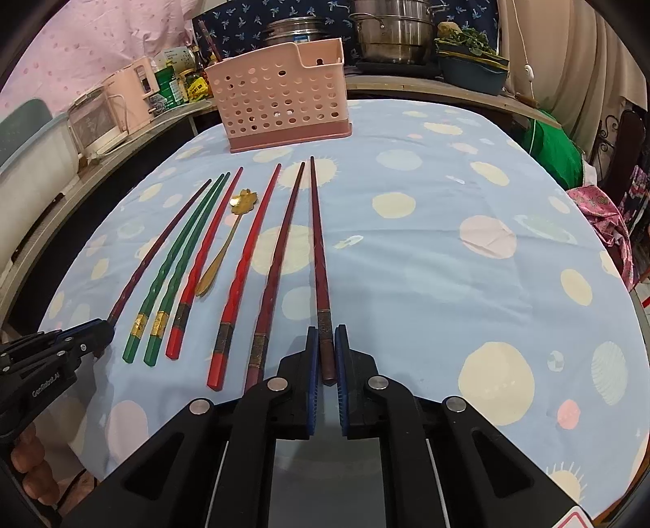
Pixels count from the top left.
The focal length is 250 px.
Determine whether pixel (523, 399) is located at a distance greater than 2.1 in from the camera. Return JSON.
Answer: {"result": true}
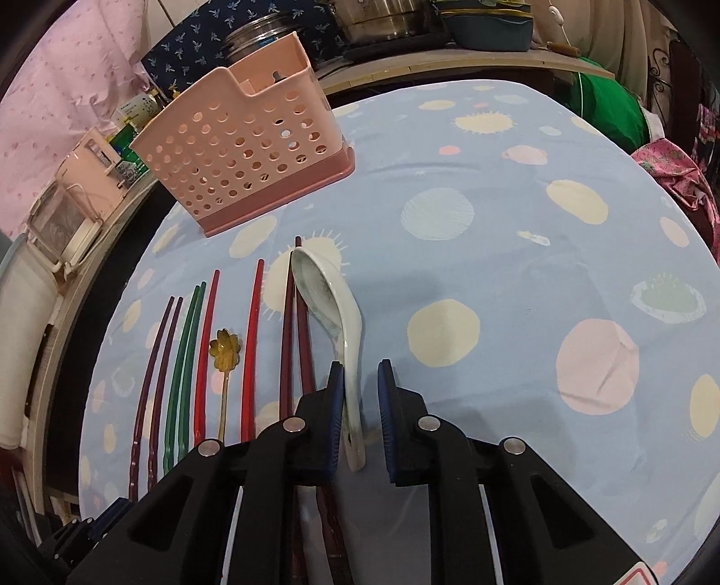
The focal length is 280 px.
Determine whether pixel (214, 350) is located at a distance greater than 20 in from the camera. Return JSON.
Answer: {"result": false}
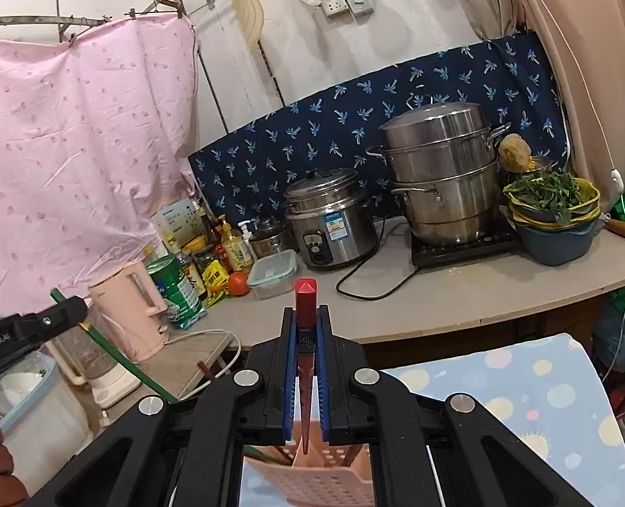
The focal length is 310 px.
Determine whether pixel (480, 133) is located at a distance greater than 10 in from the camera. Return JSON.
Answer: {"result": true}
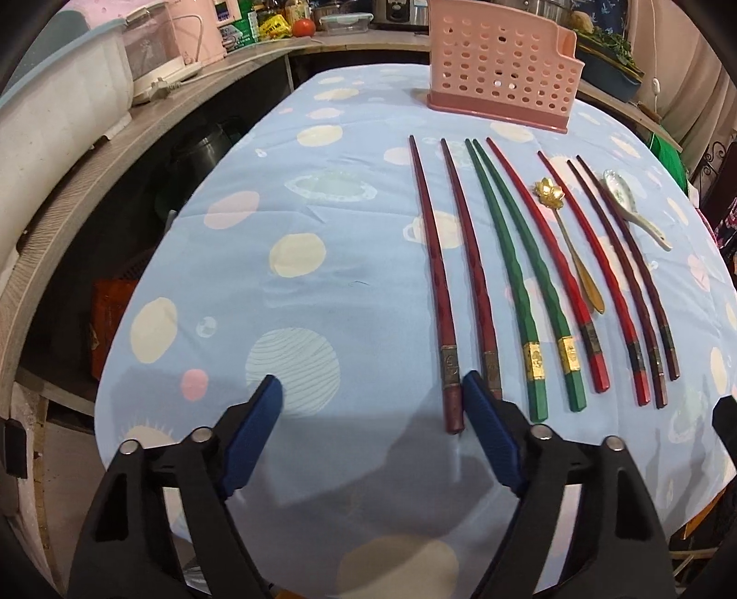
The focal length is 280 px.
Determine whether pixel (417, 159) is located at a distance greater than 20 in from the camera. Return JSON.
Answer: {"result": false}
